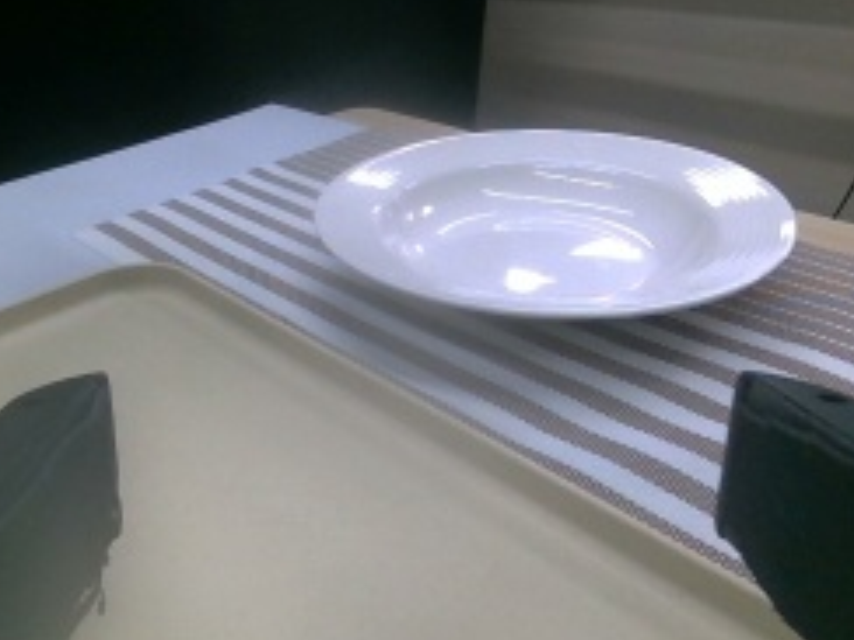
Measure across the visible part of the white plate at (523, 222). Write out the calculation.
Physical size ≈ 20.1 cm
Edges: (320, 223), (792, 223)
Apparent size = 792 - 320 = 472 px
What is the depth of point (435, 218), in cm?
40.0
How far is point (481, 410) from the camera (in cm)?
27.9
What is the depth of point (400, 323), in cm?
33.4
